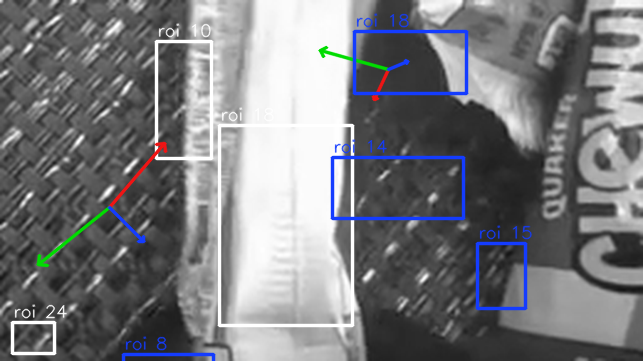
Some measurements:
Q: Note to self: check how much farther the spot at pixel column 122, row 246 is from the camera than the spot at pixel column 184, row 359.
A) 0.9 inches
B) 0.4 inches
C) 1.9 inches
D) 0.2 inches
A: A
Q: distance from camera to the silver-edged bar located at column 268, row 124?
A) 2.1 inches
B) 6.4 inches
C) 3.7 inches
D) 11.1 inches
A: C
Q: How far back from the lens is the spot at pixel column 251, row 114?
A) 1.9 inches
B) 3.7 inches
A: B
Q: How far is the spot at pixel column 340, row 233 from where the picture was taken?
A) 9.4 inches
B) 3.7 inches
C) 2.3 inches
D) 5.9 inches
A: B
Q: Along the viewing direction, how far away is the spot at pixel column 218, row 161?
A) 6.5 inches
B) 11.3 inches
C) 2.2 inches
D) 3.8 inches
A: D
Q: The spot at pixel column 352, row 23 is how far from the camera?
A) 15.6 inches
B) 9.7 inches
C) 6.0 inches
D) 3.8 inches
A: D
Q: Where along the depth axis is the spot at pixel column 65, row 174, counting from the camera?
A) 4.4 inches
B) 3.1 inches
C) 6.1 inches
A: A
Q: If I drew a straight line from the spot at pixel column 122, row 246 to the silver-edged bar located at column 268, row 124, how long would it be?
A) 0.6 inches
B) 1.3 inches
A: B
